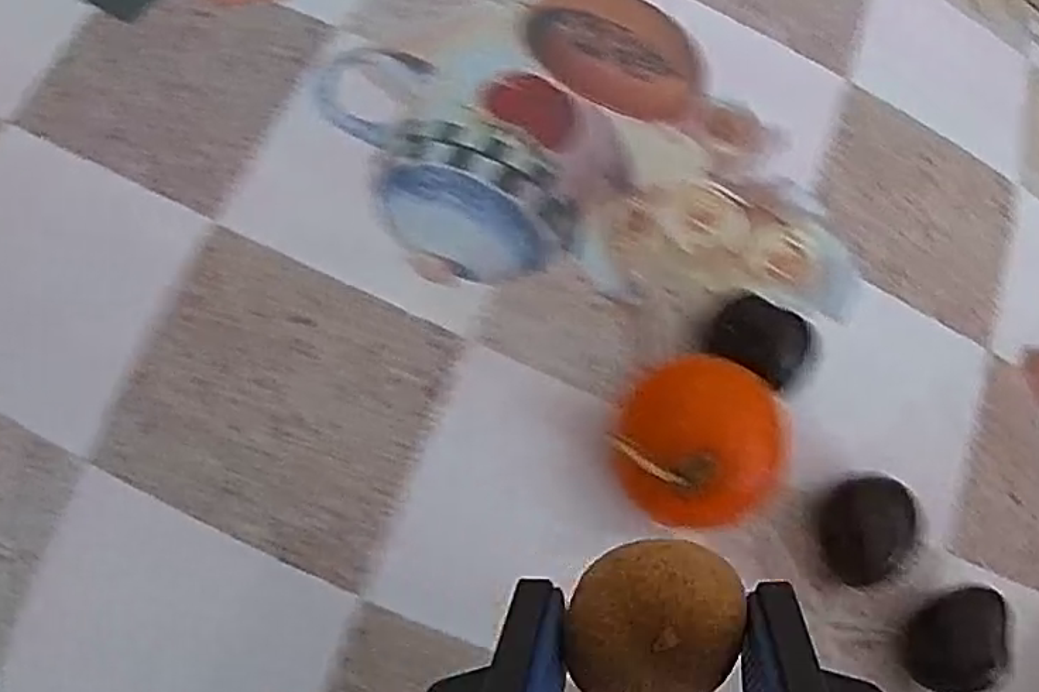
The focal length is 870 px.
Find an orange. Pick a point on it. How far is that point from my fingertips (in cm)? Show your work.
Where the fingertips would meet: at (642, 602), depth ≈ 13.1 cm
Orange: at (702, 424), depth ≈ 16.9 cm
Ahead = object depth − fingertip depth = 16.9 − 13.1 = 3.8 cm
Right of the fingertips ≈ 1.2 cm
Down from the fingertips ≈ -2.5 cm
Distance = √(ahead² + right² + down²) = √(3.8² + 1.2² + (-2.5)²) = 4.7 cm
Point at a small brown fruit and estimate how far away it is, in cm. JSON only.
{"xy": [655, 615], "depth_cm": 11.0}
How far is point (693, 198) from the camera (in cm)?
22.0
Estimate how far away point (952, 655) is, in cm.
18.9
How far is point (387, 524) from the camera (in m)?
0.174
